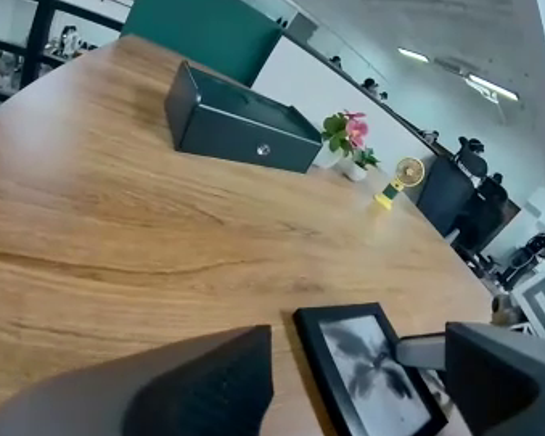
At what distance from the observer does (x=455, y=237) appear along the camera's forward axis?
159.0 cm

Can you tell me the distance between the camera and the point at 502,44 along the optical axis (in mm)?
1981

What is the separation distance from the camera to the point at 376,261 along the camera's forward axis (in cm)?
35.6

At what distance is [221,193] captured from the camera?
30.7cm

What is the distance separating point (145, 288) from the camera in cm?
18.2

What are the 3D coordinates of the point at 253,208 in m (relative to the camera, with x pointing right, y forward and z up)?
(-0.024, 0.315, 0.012)

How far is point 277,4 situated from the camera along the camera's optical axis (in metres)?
4.659

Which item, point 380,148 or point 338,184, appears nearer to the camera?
point 338,184

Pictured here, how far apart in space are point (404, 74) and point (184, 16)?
232.87 inches

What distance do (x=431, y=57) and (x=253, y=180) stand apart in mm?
5699

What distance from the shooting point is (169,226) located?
0.236 metres

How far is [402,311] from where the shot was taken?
0.937ft

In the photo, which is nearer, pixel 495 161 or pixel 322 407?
pixel 322 407

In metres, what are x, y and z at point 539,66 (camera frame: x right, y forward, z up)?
(1.869, 0.876, 1.188)

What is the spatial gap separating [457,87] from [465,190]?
4250mm

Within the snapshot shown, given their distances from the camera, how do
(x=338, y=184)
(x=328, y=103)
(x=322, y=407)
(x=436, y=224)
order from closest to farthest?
1. (x=322, y=407)
2. (x=338, y=184)
3. (x=328, y=103)
4. (x=436, y=224)

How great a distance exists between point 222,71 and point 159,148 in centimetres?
57.0

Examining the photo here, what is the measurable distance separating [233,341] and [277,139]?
0.346 m

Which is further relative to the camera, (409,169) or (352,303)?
(409,169)

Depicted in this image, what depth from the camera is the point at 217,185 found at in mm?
315

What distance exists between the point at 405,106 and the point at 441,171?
466.1cm

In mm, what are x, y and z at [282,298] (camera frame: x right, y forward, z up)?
(7, 230, -76)

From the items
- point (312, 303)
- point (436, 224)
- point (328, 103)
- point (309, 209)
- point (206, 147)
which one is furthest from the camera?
point (436, 224)
